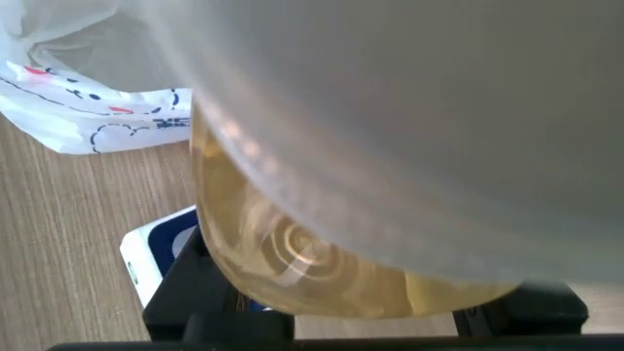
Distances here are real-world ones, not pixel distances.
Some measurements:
From the point at (98, 73) to the point at (37, 18) it is 2.3 inches.
The point at (26, 177) sits 9.0 inches from the camera.
In the real scene, the point at (26, 177) and the point at (69, 128) are separated by 1.8 inches, point to point.
The distance between the lens and the point at (163, 182) is 10.7 inches.
The point at (98, 73) is at a depth of 10.8 inches.
In camera coordinates, the point at (136, 193) has a depth of 10.2 inches.
